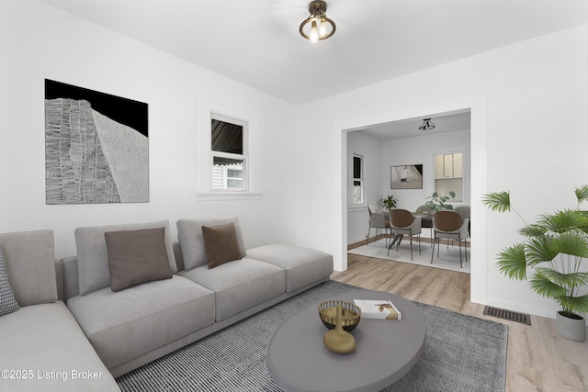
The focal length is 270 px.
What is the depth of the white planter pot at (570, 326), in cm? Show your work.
Opposite edges: (572, 314), (572, 341)
Actual size ≈ 22.2 cm
Apparent size = 341 - 314 = 27 px
Distance from the camera = focal length * actual size / apparent size = 270 * 22.2 / 27 = 222.0 cm
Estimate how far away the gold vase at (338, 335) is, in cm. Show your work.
Opposite edges: (335, 307), (353, 350)
Actual size ≈ 24.9 cm
Apparent size = sqrt((353 - 335)^2 + (350 - 307)^2) = 47 px
Distance from the camera = focal length * actual size / apparent size = 270 * 24.9 / 47 = 143.0 cm
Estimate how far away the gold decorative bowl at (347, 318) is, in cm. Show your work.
Opposite edges: (318, 313), (361, 313)
Actual size ≈ 24.5 cm
Apparent size = 361 - 318 = 43 px
Distance from the camera = focal length * actual size / apparent size = 270 * 24.5 / 43 = 153.8 cm
